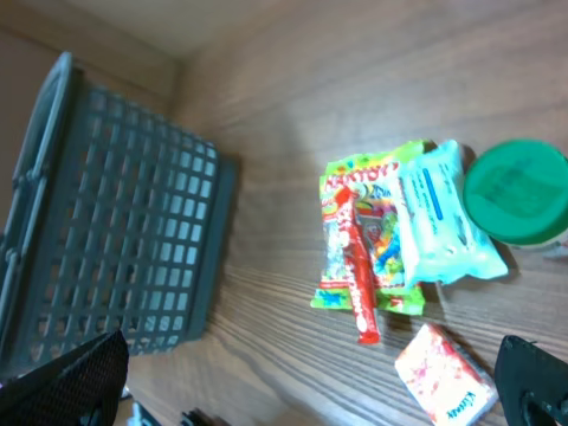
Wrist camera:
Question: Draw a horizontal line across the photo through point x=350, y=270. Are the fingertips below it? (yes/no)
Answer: yes

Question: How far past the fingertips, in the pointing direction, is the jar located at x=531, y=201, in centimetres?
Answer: 14.1 cm

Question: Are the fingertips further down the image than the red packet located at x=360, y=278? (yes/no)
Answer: yes

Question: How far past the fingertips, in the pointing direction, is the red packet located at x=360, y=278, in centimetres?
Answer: 23.6 cm

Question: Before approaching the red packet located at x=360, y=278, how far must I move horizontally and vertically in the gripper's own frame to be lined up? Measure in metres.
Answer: right: 0.045 m, down: 0.139 m

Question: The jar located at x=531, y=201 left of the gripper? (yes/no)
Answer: no

